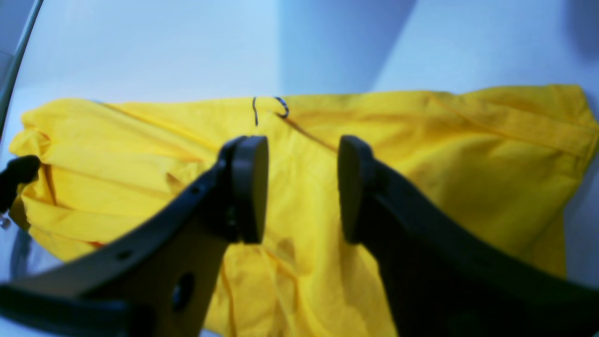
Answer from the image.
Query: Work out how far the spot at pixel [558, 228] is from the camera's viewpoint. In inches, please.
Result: 5.4
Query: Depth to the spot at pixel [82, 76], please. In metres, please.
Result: 0.335
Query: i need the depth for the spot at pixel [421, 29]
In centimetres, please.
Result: 18.1
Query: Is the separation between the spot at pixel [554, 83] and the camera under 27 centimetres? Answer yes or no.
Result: yes
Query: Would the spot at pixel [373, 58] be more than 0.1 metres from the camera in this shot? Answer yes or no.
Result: yes
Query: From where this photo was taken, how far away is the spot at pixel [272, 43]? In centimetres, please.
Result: 22.6
